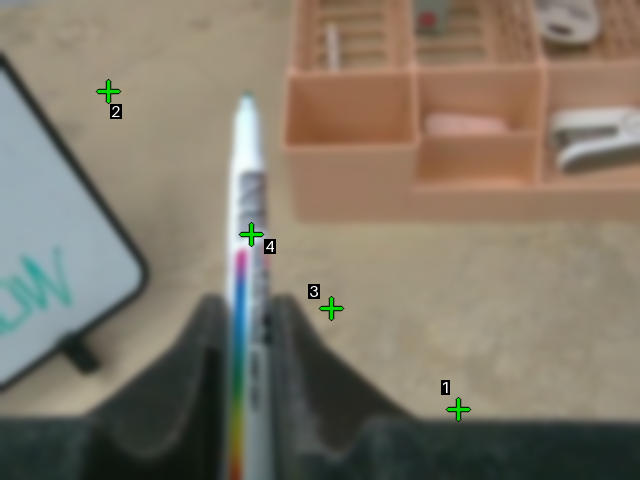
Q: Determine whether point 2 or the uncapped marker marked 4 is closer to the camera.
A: the uncapped marker marked 4
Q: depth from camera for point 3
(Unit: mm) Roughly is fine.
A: 428 millimetres
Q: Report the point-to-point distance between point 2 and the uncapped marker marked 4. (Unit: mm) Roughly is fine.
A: 444 millimetres
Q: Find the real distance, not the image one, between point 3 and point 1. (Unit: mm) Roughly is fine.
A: 102 millimetres
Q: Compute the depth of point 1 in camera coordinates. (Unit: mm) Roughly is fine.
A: 391 millimetres
